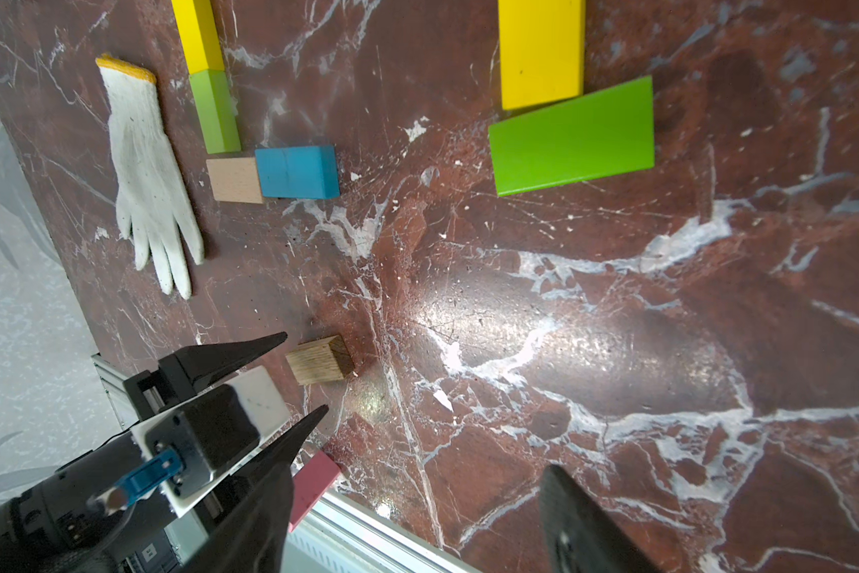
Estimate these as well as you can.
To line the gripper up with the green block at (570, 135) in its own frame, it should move 61 mm to the right and 76 mm up.
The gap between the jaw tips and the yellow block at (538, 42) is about 151 mm.
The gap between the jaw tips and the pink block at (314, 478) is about 269 mm.
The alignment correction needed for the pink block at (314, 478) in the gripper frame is 96 mm to the left and 205 mm down.
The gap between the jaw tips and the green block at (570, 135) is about 130 mm.
